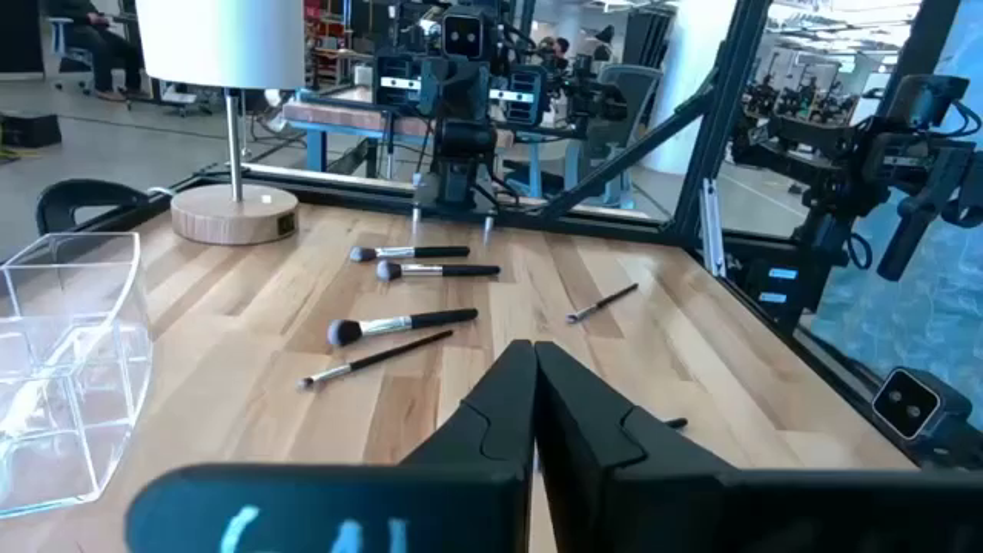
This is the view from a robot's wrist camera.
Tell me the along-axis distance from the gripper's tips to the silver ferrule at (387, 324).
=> approximately 0.307 m
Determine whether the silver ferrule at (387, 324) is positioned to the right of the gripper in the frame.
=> no
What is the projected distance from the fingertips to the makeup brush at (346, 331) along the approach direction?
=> approximately 0.282 m
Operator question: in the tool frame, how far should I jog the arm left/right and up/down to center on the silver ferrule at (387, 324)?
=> left: 0.107 m, down: 0.132 m
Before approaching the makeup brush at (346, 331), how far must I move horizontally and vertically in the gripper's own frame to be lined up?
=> left: 0.136 m, down: 0.127 m
